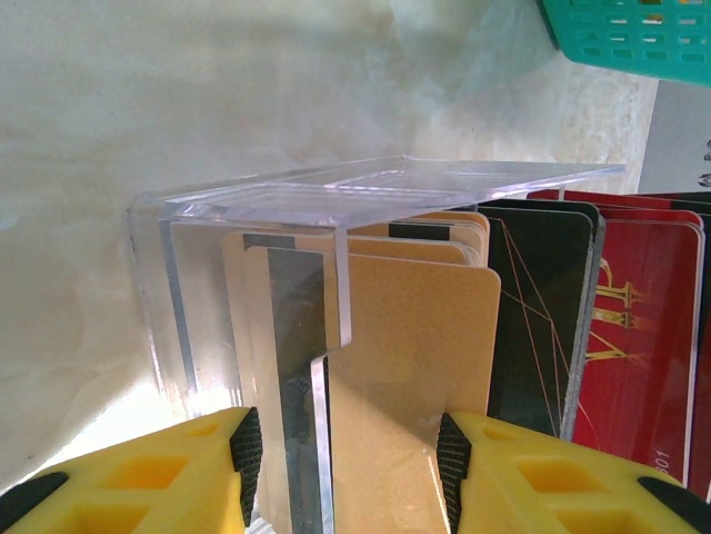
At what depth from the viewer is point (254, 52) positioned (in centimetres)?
10.3

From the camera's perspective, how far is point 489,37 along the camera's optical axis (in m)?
0.17

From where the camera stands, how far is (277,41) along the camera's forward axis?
0.11m

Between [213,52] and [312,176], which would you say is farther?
[312,176]

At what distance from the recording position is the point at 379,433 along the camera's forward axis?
0.306ft

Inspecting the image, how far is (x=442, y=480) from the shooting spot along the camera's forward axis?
9.2 centimetres

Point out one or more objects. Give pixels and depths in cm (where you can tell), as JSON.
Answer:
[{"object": "black card", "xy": [539, 323], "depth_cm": 9.9}, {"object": "box", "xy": [223, 223]}]

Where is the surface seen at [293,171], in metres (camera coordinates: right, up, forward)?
(-0.015, 0.027, 0.119)

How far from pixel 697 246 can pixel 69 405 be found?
143 millimetres

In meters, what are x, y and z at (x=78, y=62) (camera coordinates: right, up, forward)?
(-0.049, 0.038, 0.079)

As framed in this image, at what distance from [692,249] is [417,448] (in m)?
0.08

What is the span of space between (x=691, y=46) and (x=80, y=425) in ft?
0.79

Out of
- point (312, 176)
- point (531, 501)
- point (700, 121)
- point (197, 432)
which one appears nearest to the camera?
point (531, 501)

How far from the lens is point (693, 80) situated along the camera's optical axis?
0.19 meters

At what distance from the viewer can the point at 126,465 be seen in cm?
6.8

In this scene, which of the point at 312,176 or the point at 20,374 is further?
the point at 312,176

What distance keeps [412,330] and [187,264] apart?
0.05 metres

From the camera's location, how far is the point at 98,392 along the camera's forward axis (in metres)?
0.09
